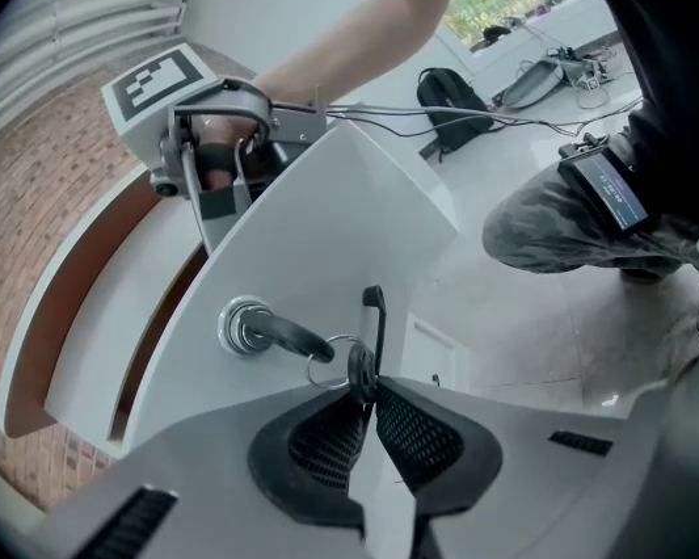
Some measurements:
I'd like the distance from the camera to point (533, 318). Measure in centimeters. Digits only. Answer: 39.2
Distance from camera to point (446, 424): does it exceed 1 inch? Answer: yep
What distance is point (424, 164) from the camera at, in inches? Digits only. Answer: 34.1
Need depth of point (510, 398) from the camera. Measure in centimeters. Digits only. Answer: 34.8
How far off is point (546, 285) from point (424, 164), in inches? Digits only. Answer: 30.7
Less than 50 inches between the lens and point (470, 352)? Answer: yep
